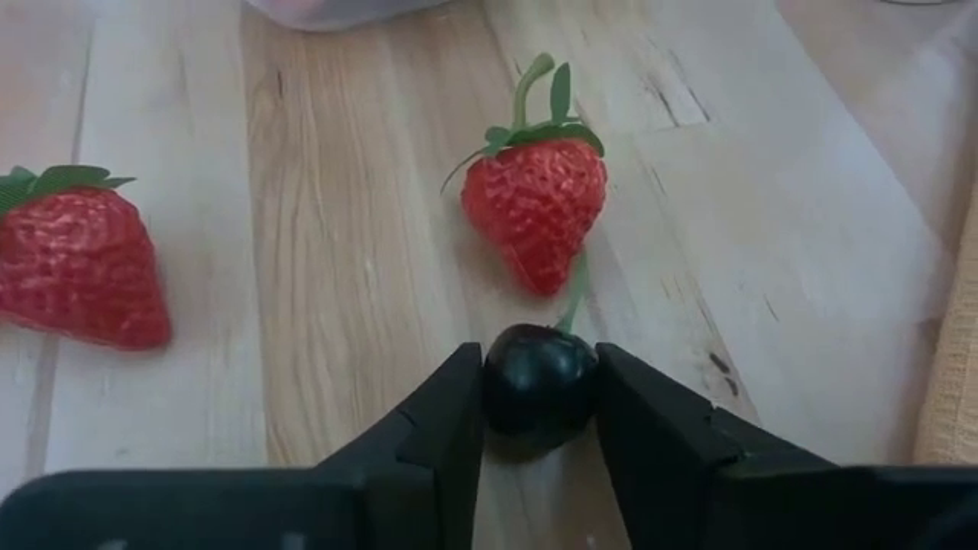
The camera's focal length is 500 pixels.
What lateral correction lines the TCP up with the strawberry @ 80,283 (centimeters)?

8.9 left

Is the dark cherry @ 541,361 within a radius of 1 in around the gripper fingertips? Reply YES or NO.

YES

